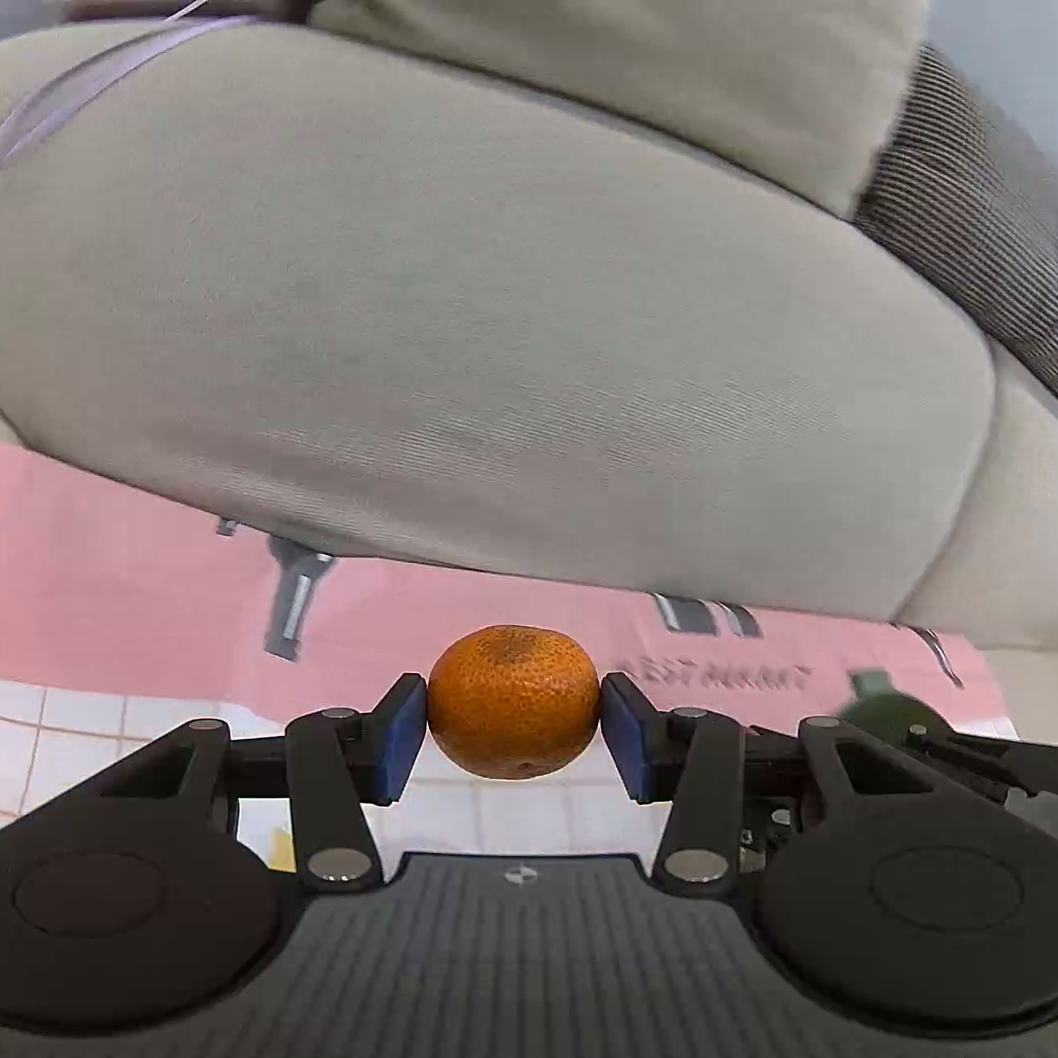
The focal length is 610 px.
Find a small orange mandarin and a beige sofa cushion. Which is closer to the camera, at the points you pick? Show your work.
Small orange mandarin: at (514, 699), depth ~ 12.3 cm
Beige sofa cushion: at (477, 325), depth ~ 31.0 cm
Depths: 12.3 < 31.0
Answer: small orange mandarin
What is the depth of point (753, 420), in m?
0.367
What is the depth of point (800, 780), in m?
0.083
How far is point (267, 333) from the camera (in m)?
0.290
